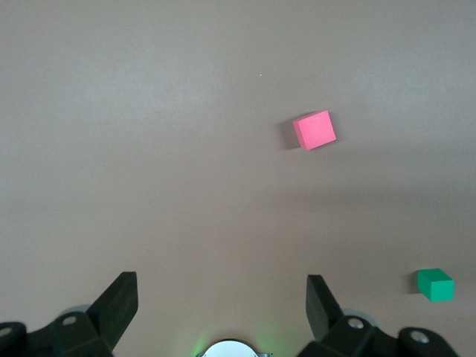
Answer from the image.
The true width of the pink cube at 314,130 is 6.5 centimetres.
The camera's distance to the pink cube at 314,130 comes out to 54.8 centimetres.
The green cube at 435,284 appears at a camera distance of 63.3 centimetres.
